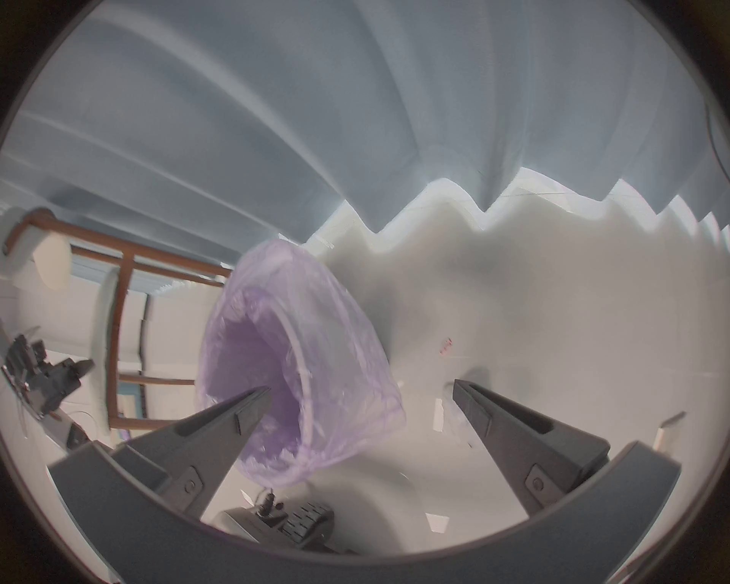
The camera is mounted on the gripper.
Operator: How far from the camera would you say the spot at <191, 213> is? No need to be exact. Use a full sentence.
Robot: The range from the camera to the spot at <191, 213> is 0.32 meters.
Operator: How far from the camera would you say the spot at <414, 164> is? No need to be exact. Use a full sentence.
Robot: The range from the camera to the spot at <414, 164> is 0.30 meters.
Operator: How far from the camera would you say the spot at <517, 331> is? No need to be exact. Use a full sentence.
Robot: The range from the camera to the spot at <517, 331> is 0.26 meters.
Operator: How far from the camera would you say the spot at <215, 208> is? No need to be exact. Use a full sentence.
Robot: The range from the camera to the spot at <215, 208> is 0.35 meters.
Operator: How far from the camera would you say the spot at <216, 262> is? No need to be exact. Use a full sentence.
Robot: The range from the camera to the spot at <216, 262> is 0.48 meters.
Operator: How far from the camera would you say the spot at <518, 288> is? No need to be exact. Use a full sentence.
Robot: The range from the camera to the spot at <518, 288> is 0.28 meters.
